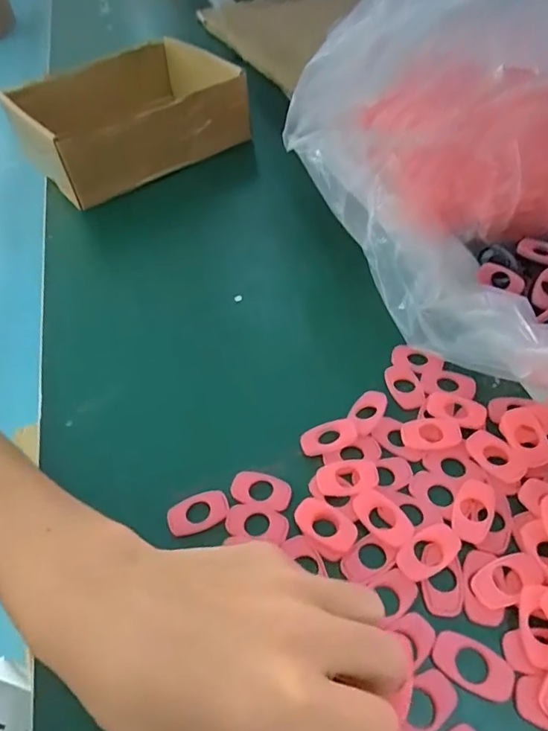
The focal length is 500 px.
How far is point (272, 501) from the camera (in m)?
0.271
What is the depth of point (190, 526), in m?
0.264
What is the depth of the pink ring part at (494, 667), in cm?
21.3
